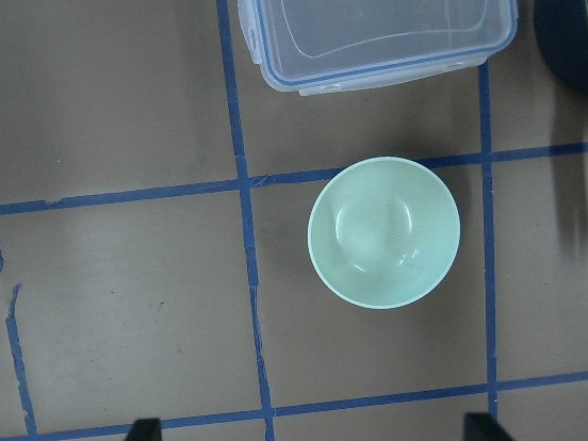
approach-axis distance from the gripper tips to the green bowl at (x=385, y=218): 13 inches.
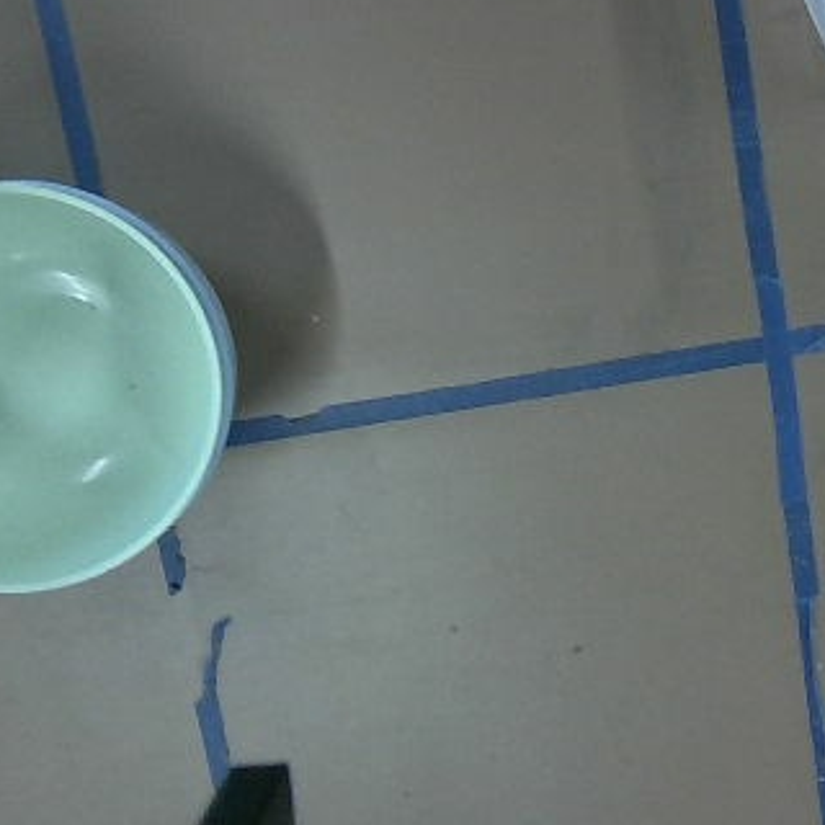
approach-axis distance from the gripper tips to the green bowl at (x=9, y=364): 12 inches.
